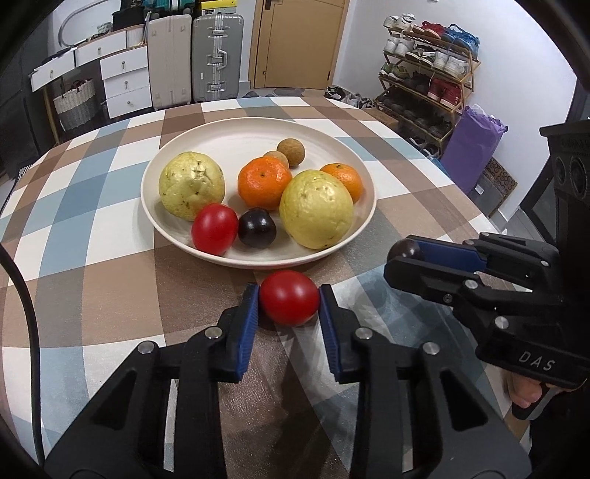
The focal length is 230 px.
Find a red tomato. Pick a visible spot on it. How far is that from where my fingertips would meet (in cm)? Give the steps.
Where the fingertips would meet: at (288, 289), depth ≈ 13.1 cm
Red tomato: at (289, 303), depth ≈ 10.4 cm
Ahead = object depth − fingertip depth = 10.4 − 13.1 = -2.7 cm
Right of the fingertips ≈ 0.1 cm
Down from the fingertips ≈ 0.0 cm
Distance = √(ahead² + right² + down²) = √((-2.7)² + 0.1² + 0.0²) = 2.7 cm
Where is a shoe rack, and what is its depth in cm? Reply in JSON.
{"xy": [423, 85], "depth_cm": 107.0}
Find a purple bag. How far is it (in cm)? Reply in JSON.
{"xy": [471, 147], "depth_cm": 90.4}
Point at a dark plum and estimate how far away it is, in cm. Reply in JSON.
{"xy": [404, 250], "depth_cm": 11.8}
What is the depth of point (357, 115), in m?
0.39
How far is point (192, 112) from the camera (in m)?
0.31
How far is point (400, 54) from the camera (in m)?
1.03
